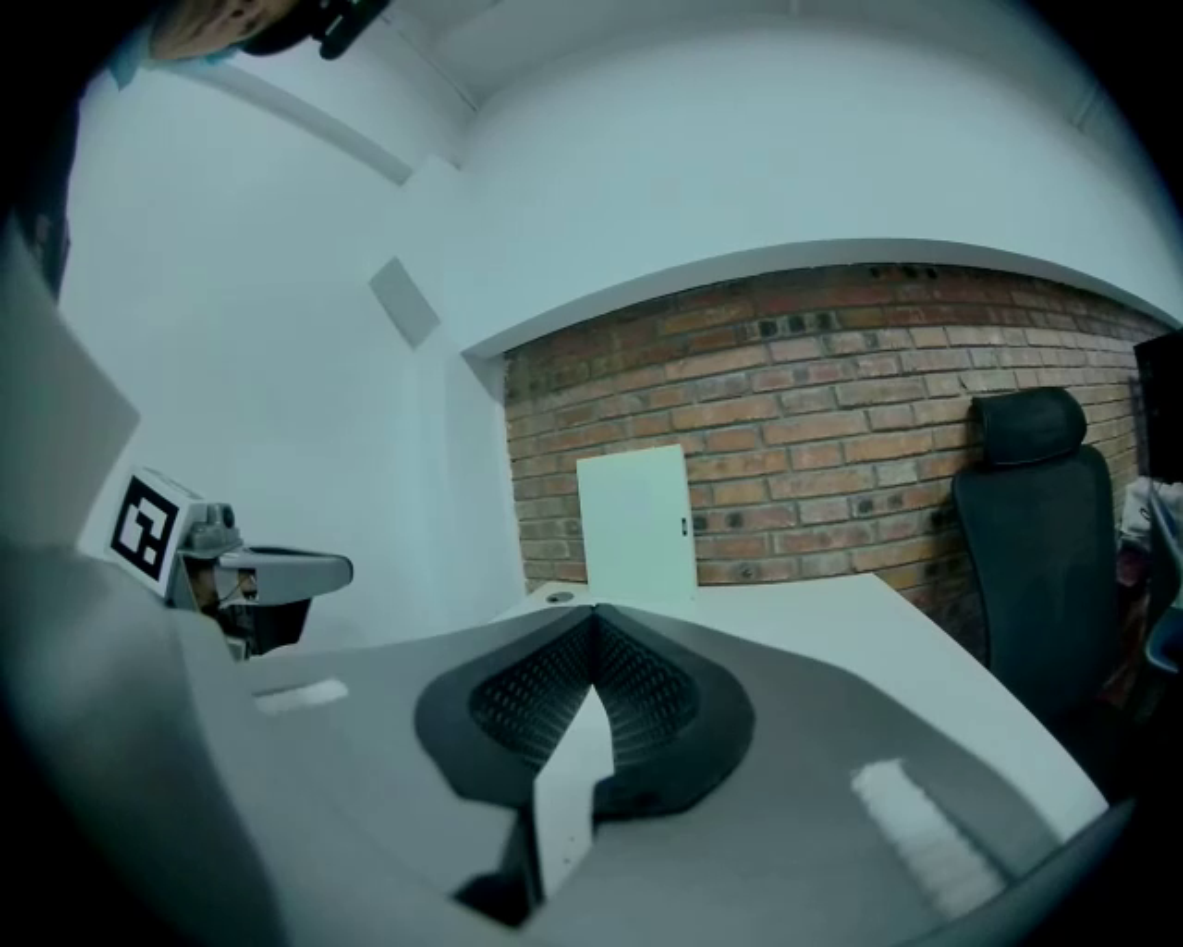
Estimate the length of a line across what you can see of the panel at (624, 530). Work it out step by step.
Real size ≈ 24.0 cm
Endpoints: (584, 535), (692, 523)
Size in pixels = √((692 − 584)² + (535 − 523)²) = 109 px
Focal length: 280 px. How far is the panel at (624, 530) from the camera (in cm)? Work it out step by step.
Depth = focal length × real size / size in pixels = 280 × 24.0 / 109 = 61.7 cm
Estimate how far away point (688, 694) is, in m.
0.057
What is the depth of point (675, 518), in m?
0.545
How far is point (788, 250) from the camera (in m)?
0.389
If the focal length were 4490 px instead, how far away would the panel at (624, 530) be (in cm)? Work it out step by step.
Depth = focal length × real size / size in pixels = 4490 × 24.0 / 109 = 988.6 cm
